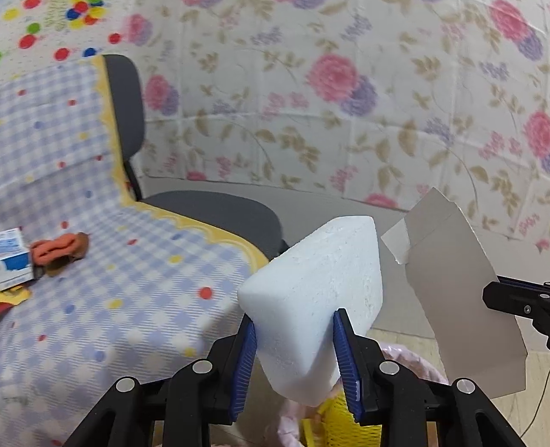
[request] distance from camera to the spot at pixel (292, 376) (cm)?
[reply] 10.2
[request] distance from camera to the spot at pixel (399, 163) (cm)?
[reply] 50.8
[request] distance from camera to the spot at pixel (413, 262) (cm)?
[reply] 19.2
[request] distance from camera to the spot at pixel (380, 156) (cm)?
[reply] 51.9
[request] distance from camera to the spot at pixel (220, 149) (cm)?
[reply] 65.7
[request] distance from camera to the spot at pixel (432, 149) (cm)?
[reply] 46.5
